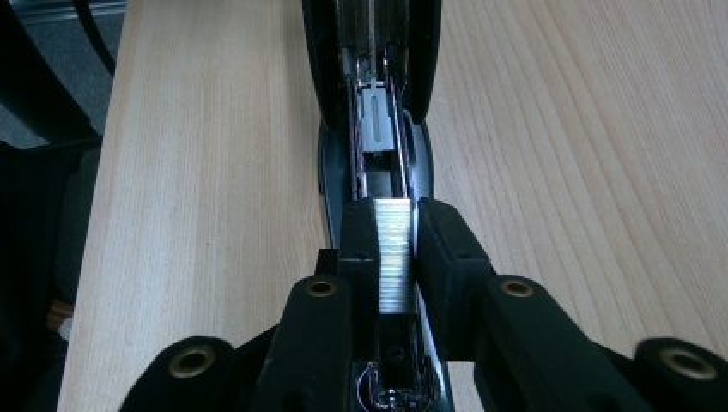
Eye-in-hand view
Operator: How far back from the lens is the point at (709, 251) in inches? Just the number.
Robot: 6.5
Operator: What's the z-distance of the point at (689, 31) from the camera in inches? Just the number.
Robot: 8.4
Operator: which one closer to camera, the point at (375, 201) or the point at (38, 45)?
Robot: point at (375, 201)
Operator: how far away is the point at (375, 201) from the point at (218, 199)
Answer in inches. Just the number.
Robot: 4.0
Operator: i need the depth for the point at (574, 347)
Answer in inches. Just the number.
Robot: 2.1
